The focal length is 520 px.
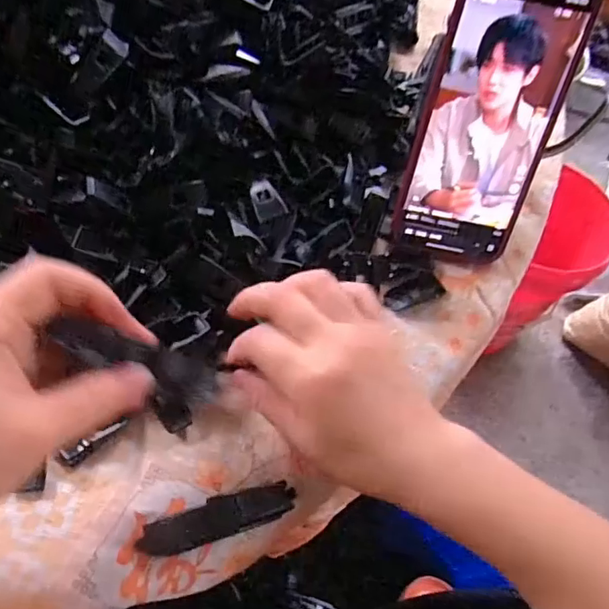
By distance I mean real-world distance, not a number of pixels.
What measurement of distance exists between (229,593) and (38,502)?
735mm

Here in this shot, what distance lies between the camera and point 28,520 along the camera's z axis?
0.24 m

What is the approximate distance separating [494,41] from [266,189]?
0.15 m

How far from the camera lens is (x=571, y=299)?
1.27 metres

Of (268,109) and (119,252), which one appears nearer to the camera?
(119,252)

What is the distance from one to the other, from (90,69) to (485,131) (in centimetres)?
24.3

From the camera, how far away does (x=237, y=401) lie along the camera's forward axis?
29.3cm

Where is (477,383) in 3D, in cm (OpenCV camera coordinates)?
(36.5, 17.4, 114.1)

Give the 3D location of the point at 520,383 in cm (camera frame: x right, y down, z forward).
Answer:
(46.3, 17.5, 116.1)

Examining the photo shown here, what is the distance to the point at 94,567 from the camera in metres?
0.23

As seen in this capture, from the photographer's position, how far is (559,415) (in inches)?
44.71

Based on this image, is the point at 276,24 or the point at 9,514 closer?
the point at 9,514

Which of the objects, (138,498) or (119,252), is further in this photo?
(119,252)

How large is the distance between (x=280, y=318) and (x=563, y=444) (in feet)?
3.54

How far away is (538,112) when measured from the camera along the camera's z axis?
0.34 m

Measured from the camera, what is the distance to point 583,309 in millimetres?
1191

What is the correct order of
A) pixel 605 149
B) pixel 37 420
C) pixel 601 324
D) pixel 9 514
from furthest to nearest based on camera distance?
pixel 605 149 > pixel 601 324 > pixel 9 514 > pixel 37 420

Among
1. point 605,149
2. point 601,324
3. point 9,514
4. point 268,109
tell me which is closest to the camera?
point 9,514

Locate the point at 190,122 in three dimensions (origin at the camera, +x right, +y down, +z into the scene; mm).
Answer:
(-71, -111, 328)

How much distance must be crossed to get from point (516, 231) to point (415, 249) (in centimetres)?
8.2

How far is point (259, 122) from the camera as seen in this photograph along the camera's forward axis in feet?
1.16

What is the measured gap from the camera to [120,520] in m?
0.25

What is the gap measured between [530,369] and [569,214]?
1.085 feet
